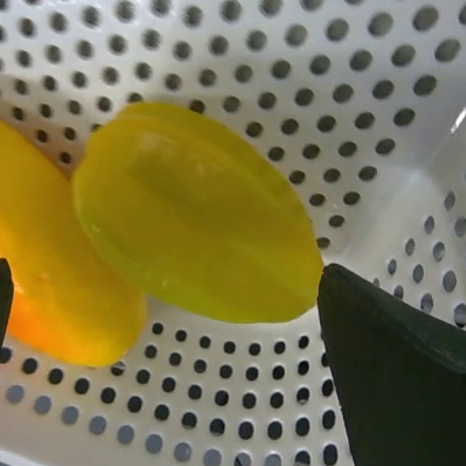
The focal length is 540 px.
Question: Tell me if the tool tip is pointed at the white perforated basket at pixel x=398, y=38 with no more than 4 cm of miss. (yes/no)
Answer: No

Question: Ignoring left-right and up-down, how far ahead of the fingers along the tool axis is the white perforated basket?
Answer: 5.9 cm

